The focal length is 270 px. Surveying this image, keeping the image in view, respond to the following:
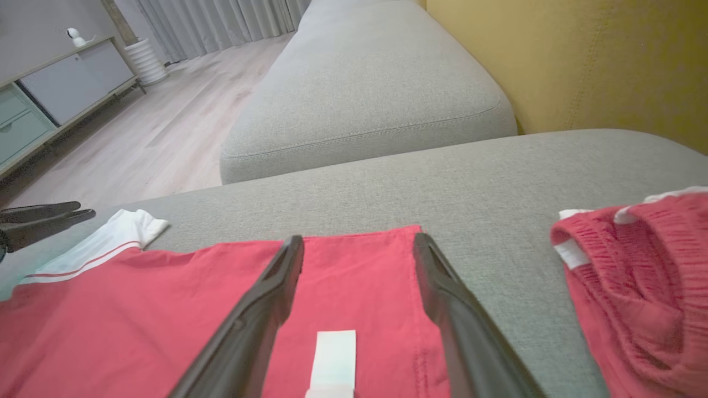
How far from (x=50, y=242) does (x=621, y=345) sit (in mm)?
565

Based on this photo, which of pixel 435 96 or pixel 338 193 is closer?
pixel 338 193

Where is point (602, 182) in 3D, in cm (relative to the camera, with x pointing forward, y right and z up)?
(23.3, 21.9, 3.4)

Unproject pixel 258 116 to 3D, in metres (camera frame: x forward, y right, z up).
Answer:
(0.531, -0.188, 0.204)

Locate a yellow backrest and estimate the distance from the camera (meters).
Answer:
(580, 61), 0.354 meters

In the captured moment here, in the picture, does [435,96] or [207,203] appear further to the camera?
[435,96]

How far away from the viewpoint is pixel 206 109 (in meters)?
1.738

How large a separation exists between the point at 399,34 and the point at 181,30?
352.3 centimetres

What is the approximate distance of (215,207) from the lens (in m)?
0.318

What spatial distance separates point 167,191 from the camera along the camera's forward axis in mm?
1113

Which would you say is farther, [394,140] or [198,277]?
[394,140]

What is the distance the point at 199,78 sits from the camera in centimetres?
238.2

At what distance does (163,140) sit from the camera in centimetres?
152.0

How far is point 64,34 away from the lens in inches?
78.12

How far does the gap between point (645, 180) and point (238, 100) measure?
1936mm

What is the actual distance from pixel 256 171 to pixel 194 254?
27.0 centimetres

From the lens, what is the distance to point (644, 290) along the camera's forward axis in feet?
0.455

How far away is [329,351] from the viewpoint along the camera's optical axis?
0.166 metres
